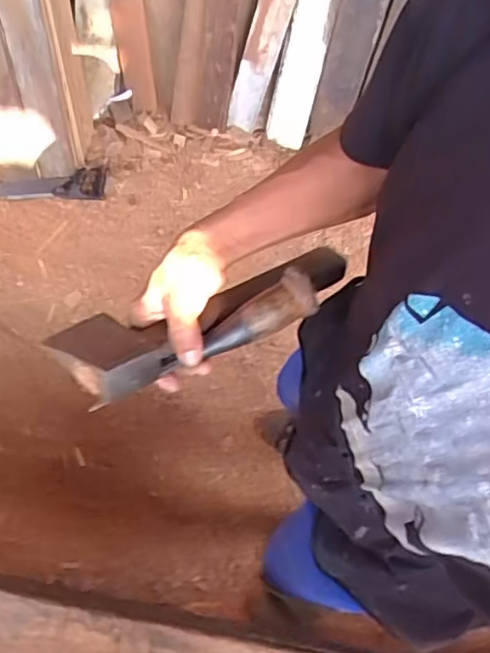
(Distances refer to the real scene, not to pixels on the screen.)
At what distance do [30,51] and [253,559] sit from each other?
1.229m

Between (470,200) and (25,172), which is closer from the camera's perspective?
(470,200)

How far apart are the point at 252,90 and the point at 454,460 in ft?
4.593

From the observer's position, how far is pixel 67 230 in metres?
1.529

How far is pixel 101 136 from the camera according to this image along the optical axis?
164.7cm

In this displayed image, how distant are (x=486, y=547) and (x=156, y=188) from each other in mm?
1379

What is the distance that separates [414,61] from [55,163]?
137.3cm

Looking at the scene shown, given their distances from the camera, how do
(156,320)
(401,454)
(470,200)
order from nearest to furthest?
1. (470,200)
2. (401,454)
3. (156,320)

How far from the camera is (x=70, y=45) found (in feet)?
4.703

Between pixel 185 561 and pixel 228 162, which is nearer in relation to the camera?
pixel 185 561

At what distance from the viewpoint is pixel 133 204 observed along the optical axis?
5.122ft

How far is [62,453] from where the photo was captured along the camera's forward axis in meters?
1.417

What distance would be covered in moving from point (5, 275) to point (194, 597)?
878 mm

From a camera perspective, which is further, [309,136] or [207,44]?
[309,136]

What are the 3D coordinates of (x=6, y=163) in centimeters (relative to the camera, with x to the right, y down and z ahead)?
(-64.4, -44.0, 159.3)

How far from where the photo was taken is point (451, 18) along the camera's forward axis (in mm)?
274

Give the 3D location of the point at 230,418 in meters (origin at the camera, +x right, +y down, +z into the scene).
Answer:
(-0.035, 0.215, 1.447)

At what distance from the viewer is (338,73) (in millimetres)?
1504

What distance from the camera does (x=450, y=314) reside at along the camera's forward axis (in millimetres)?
314

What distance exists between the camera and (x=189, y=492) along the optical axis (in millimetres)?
1392

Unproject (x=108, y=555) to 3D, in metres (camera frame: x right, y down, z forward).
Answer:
(-0.300, 0.499, 1.344)

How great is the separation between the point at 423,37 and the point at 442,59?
0.080 ft

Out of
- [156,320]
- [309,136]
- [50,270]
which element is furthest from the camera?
[309,136]
